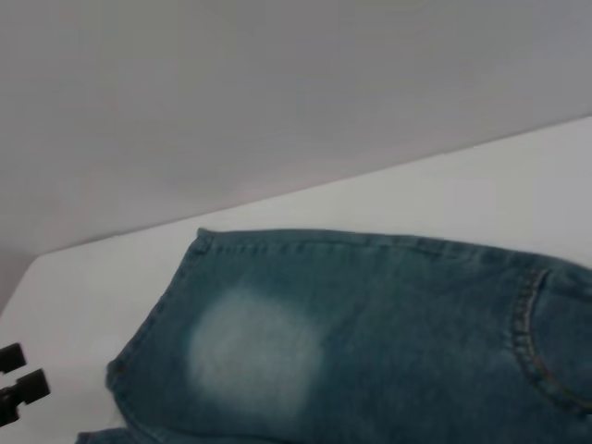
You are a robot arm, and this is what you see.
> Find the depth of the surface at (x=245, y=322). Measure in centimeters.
47.9 centimeters
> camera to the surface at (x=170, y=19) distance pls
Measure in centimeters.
37.4 centimeters
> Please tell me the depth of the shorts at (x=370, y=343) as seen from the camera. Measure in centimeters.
38.3 centimeters
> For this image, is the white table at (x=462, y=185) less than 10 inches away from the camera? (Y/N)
N
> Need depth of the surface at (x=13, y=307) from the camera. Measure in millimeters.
825 millimeters
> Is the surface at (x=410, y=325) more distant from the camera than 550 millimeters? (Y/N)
N
